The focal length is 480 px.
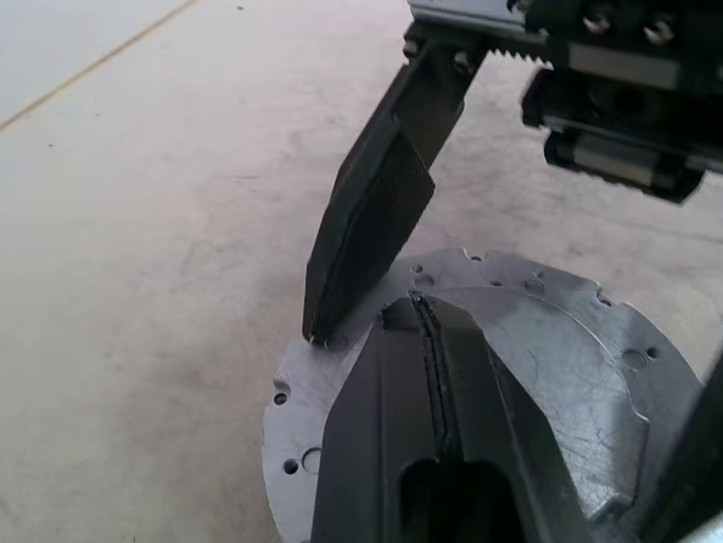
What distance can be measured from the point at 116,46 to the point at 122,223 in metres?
0.13

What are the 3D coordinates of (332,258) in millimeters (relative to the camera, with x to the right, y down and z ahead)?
(-6, -3, 102)

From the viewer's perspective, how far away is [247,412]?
0.409 ft

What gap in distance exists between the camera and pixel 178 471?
11.8cm

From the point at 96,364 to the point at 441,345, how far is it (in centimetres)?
10.6

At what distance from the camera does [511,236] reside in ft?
0.53

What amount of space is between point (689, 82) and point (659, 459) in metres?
0.07

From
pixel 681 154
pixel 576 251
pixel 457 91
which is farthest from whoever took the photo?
pixel 576 251

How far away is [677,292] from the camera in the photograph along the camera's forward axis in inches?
5.68

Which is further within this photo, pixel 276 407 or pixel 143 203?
pixel 143 203

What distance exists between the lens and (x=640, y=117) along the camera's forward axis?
3.54 inches

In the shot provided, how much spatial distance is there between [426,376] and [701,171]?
0.07 metres

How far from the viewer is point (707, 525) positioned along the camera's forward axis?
7.1 cm

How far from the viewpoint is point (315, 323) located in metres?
0.10

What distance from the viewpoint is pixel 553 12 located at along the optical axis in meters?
0.08

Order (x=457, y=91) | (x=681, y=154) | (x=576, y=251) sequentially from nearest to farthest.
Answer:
(x=681, y=154) → (x=457, y=91) → (x=576, y=251)

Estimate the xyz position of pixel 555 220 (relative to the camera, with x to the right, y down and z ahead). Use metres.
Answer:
(0.068, -0.018, 0.167)

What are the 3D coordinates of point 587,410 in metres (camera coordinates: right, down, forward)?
(0.044, 0.028, 0.094)

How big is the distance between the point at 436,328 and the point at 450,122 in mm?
59

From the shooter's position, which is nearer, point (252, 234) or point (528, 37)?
point (528, 37)

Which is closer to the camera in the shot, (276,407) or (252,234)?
(276,407)

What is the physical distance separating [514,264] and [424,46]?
5.5 cm

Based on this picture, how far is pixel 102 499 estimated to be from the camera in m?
0.11
